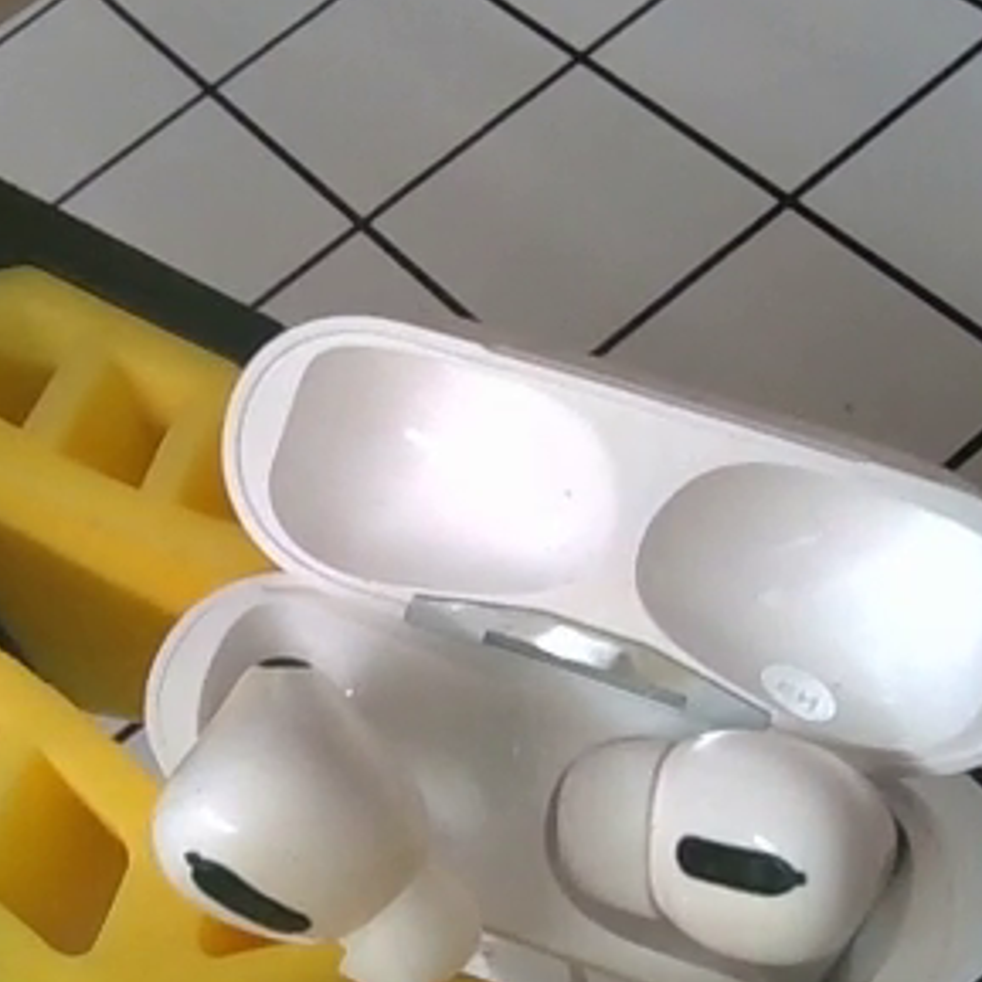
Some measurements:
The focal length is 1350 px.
[request] Tapping the lid on its right side as the camera sees it: will that move the lid away from the earbud at (756, 840)?
[reply] yes
[request] If you cut the photo in half but wanted to keep the earbud at (756, 840), which half would you keep, right or left?
[reply] right
